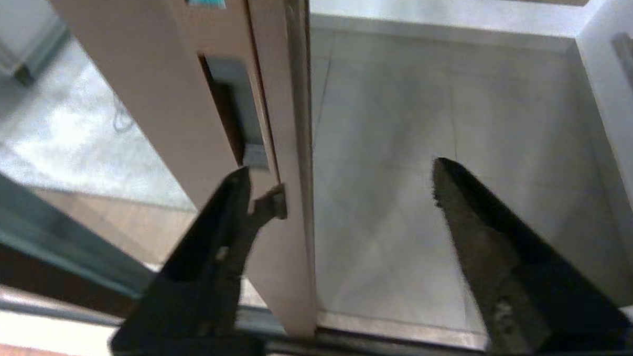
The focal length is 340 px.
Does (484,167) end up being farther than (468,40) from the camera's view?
No

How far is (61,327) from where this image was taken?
1.155 m

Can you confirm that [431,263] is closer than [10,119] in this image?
Yes

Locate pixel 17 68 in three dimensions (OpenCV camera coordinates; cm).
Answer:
(-140.2, -51.1, 158.6)

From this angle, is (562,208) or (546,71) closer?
(562,208)

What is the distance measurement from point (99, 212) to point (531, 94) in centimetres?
186.1

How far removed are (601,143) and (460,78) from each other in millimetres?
609

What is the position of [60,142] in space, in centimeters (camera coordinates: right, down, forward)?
(-108.7, -14.9, 142.8)

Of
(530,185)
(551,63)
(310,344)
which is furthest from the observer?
(551,63)

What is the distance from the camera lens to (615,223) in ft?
3.929

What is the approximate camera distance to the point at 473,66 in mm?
1578

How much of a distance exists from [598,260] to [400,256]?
0.669 meters

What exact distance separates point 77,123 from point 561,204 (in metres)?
1.994

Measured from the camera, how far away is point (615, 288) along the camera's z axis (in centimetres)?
108.9

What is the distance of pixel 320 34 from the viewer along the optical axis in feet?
5.606

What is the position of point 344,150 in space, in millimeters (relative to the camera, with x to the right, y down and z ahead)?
(116, -110, 1386)

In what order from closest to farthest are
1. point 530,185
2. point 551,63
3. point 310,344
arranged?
point 310,344
point 530,185
point 551,63

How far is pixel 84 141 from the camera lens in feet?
4.677

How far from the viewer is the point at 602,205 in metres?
1.234

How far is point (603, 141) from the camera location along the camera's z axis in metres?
1.311

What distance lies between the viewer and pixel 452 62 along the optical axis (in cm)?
159.6

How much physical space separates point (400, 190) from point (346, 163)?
0.237m

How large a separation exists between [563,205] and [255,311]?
1.175 meters
